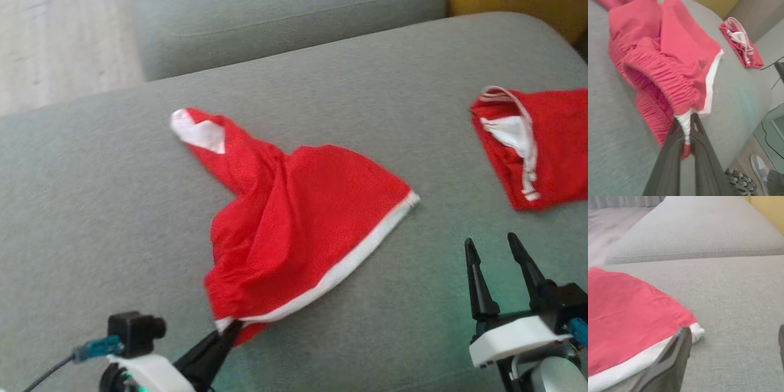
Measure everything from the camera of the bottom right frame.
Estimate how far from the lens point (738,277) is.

13.4 inches

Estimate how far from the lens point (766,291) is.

11.6 inches

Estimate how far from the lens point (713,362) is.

7.8 inches

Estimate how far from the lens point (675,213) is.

36.3 inches

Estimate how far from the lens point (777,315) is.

9.6 inches

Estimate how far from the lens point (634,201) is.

145.2 inches

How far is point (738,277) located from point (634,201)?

146.2 inches

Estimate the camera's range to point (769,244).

23.8 inches

